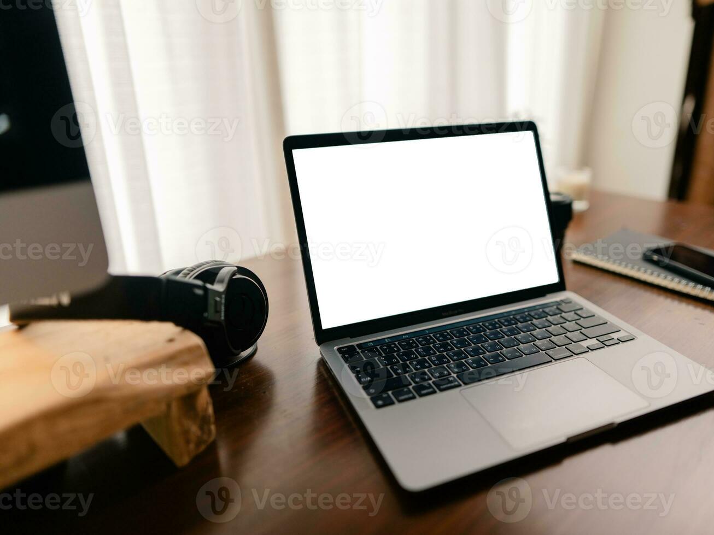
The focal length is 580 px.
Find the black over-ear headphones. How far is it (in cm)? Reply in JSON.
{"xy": [177, 301], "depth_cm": 42.4}
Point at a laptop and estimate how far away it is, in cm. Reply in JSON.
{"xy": [461, 301], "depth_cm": 54.2}
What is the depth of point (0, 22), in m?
0.348
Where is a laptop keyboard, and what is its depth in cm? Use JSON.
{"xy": [477, 350], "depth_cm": 48.6}
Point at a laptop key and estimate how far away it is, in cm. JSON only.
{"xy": [502, 369], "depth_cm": 46.0}
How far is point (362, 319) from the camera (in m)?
0.505
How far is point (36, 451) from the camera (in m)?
0.324
